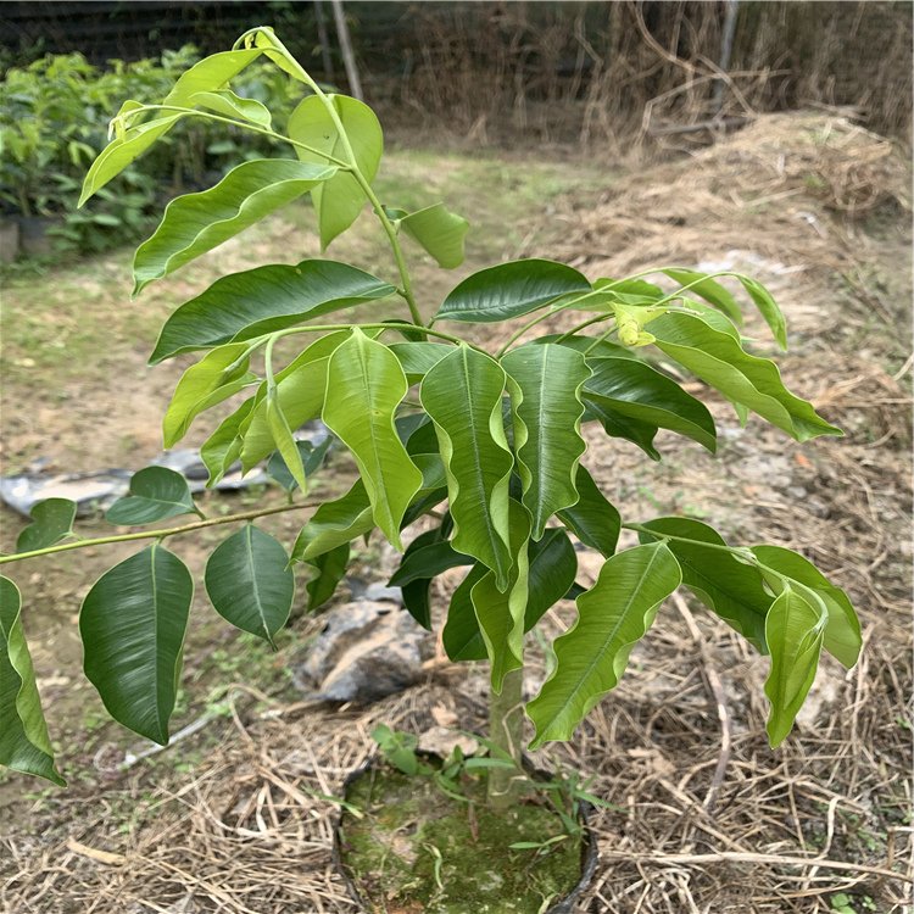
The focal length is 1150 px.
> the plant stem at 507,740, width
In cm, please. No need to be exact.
Around 2 cm
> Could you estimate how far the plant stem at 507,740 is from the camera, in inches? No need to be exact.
Around 33 in
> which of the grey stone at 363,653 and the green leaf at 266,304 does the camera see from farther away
The grey stone
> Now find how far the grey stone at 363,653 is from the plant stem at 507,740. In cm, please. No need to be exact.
Around 27 cm
